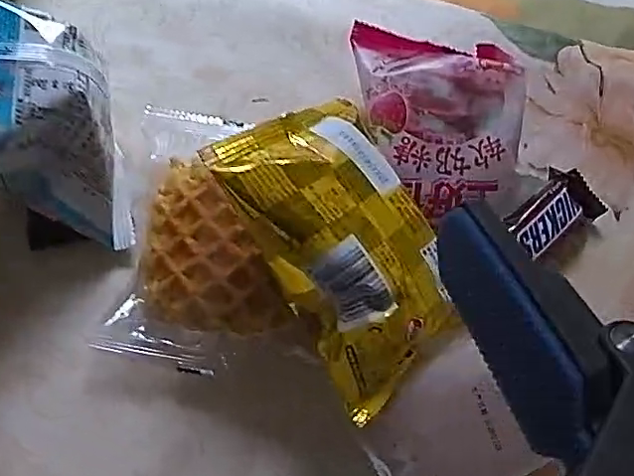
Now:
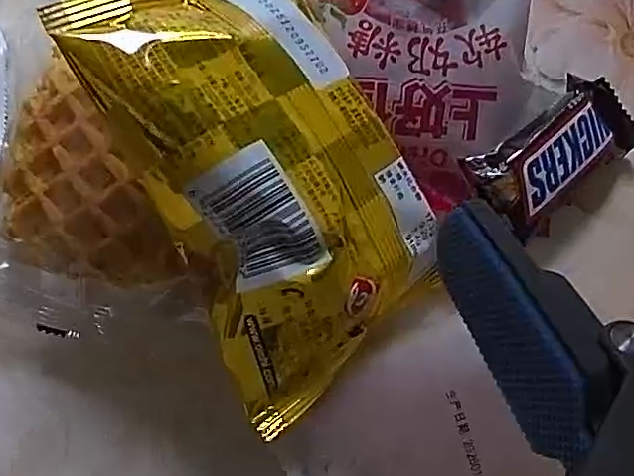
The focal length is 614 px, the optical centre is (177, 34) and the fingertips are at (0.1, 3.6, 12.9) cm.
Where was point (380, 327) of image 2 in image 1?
[425, 349]
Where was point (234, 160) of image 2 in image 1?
[337, 248]
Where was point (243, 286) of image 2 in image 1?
[343, 328]
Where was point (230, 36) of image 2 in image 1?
[324, 162]
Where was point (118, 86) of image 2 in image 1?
[260, 205]
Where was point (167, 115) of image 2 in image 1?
[295, 223]
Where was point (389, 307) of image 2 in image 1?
[431, 335]
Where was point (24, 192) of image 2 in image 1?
[165, 272]
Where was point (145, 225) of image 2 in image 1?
[259, 290]
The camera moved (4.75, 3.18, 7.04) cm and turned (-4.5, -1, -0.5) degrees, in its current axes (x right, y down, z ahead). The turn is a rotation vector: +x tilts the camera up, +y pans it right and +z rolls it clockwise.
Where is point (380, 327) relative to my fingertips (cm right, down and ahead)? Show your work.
In image 1: (425, 349)
Lens distortion: too large to triangulate
Estimated depth ≈ 14.8 cm
Right of the camera ≈ 5.6 cm
Down from the camera ≈ 8.0 cm
From the fingertips = (right, down, depth) - fingertips = (5.6, 8.0, 14.8) - (0.1, 3.6, 12.9) = (5.5, 4.4, 1.9) cm
If I closed now, would that point be between the fingertips? no
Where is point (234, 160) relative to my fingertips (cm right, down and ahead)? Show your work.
In image 1: (337, 248)
Lens distortion: too large to triangulate
Estimated depth ≈ 14.0 cm
Right of the camera = (x - centre x) * depth / focal length = (234 - 177) * 14.0 / 614 = 1.3 cm
Down from the camera = (y - centre y) * depth / focal length = (160 - 34) * 14.0 / 614 = 2.9 cm
From the fingertips = (right, down, depth) - fingertips = (1.3, 2.9, 14.0) - (0.1, 3.6, 12.9) = (1.2, -0.7, 1.1) cm
If I closed now, would that point be between the fingertips? maybe
